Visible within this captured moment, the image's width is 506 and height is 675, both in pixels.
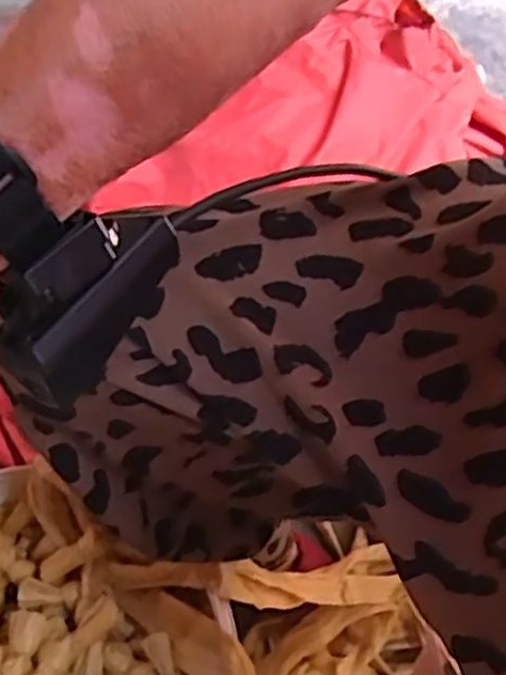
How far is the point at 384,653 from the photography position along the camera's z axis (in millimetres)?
743

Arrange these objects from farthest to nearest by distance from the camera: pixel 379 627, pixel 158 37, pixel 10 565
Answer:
pixel 379 627, pixel 10 565, pixel 158 37

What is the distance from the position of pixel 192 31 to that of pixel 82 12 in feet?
0.113

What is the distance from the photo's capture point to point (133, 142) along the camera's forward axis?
259 millimetres

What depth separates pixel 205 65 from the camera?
25.7cm

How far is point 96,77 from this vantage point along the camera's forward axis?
23.9cm

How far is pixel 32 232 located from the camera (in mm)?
241

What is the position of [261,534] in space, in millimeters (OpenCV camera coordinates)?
(4, 125, 510)

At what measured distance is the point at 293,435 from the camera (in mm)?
342

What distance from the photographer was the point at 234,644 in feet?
1.608

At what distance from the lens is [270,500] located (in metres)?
0.415

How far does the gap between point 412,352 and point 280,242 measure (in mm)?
74

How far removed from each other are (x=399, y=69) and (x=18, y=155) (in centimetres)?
60.6

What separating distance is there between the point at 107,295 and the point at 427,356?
0.498 feet

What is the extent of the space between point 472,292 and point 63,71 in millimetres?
195

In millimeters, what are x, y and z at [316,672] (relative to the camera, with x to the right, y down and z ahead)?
(56, 300, 722)

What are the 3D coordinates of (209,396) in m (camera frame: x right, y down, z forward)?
(-0.019, 0.025, 0.336)

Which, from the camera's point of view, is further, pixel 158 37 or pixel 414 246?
pixel 414 246

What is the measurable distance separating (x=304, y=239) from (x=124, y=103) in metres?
0.124

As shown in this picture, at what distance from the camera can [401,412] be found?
0.347 metres

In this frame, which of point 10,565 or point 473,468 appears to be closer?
point 473,468

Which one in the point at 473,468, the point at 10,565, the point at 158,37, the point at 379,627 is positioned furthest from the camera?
the point at 379,627
